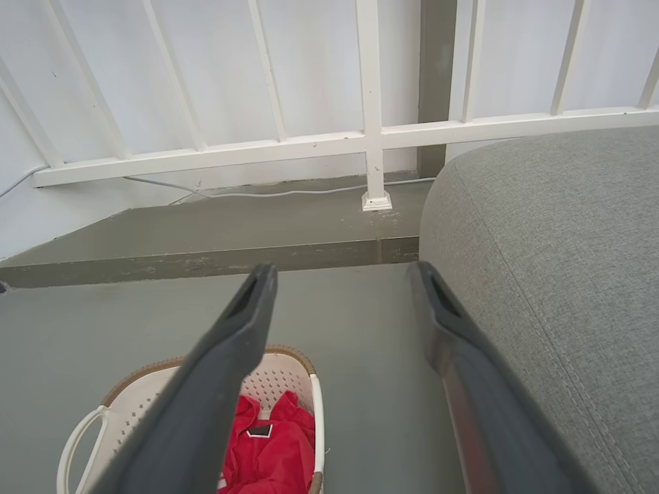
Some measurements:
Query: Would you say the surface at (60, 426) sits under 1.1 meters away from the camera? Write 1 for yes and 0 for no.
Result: 1
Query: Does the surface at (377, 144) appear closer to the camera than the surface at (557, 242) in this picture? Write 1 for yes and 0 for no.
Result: 0
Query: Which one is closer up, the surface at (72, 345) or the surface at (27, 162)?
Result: surface at (72, 345)
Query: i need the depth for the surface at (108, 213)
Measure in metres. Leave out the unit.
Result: 0.992
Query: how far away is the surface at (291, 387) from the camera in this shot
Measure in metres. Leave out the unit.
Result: 0.493
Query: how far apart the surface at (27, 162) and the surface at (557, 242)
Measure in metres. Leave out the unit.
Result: 1.105
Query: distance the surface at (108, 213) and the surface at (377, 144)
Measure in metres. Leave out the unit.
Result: 0.814
